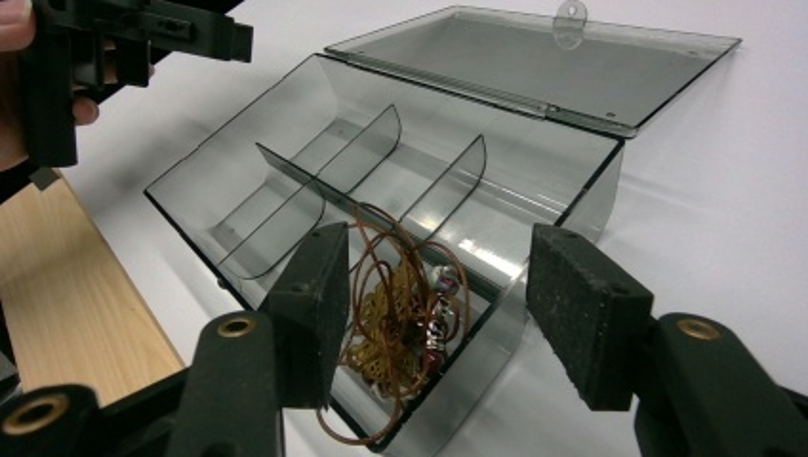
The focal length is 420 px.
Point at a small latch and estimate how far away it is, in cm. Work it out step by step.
Position in the image: (570, 25)
Opposite edges: (553, 24), (584, 24)
Apparent size = 584 - 553 = 31 px
Real size: about 1.8 cm
Depth = focal length * real size / apparent size = 420 * 1.8 / 31 = 24.4 cm
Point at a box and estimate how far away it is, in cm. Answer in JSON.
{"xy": [456, 119], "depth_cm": 19.1}
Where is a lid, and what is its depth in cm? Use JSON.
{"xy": [589, 75], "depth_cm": 22.6}
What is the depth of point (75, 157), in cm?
26.8
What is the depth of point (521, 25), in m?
0.28
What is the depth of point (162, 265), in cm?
24.0
